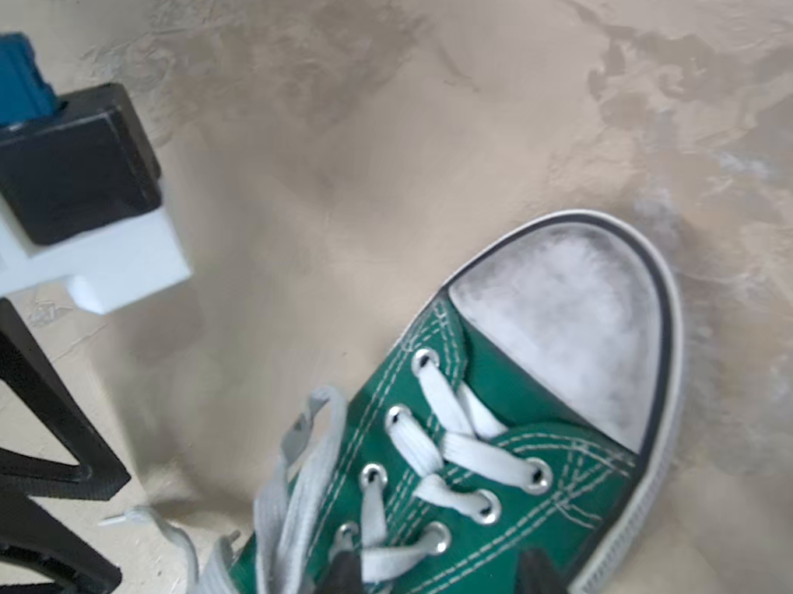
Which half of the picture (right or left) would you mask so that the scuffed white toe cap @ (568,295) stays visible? left
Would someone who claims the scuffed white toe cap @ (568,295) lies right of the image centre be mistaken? no
